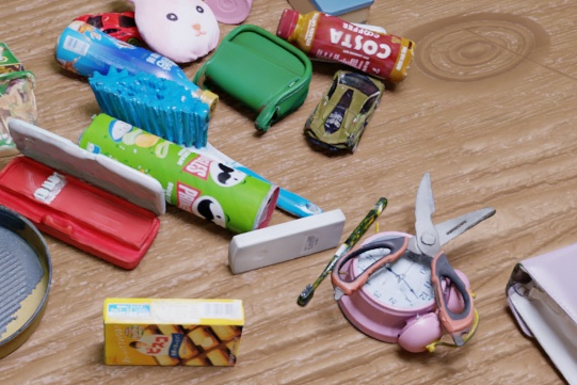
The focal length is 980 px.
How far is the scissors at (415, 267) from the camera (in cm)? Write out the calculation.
Opposite edges: (425, 173), (425, 351)
Actual size across the line of sight ≈ 19.1 cm
Size in pixels = 351 - 173 = 178 px
Depth = focal length · actual size / size in pixels = 980 · 19.1 / 178 = 105.2 cm
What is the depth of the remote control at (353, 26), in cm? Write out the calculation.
Opposite edges: (306, 39), (386, 30)
Actual size across the line of sight ≈ 10.7 cm
Size in pixels = √((386 - 306)² + (39 - 30)²) = 81 px
Depth = focal length · actual size / size in pixels = 980 · 10.7 / 81 = 129.5 cm
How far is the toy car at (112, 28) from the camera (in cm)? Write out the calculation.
Opposite edges: (75, 19), (147, 44)
Actual size across the line of sight ≈ 10.2 cm
Size in pixels = √((147 - 75)² + (44 - 19)²) = 76 px
Depth = focal length · actual size / size in pixels = 980 · 10.2 / 76 = 131.5 cm
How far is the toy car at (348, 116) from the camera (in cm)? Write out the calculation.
Opposite edges: (362, 73), (322, 150)
Actual size across the line of sight ≈ 11.0 cm
Size in pixels = √((362 - 322)² + (150 - 73)²) = 87 px
Depth = focal length · actual size / size in pixels = 980 · 11.0 / 87 = 123.9 cm
